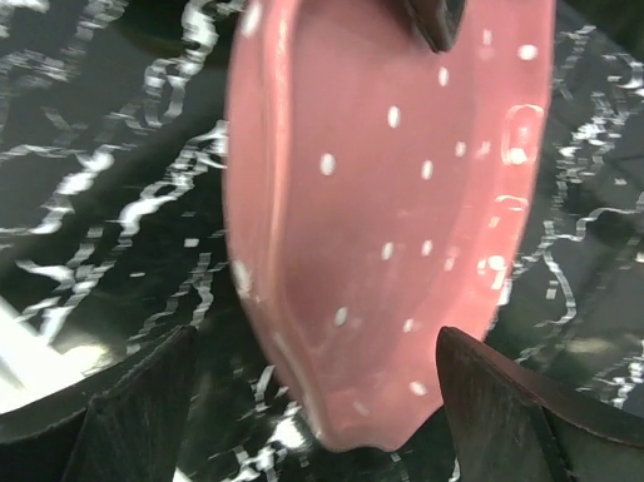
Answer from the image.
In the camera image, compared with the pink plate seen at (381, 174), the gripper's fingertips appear lower.
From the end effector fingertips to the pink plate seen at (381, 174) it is 2.1 in.
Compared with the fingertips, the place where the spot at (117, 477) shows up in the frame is lower.
